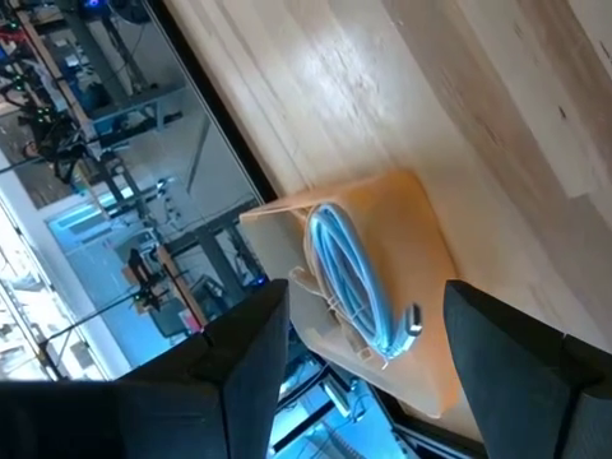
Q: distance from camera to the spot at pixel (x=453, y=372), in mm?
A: 298
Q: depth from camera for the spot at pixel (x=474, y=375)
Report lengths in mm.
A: 83
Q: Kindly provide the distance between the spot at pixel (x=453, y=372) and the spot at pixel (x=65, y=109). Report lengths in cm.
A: 361.9
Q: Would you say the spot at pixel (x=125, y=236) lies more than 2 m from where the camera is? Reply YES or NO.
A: YES.
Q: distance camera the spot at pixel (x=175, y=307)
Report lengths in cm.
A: 340.2
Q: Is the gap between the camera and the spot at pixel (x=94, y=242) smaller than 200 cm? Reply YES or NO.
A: NO.
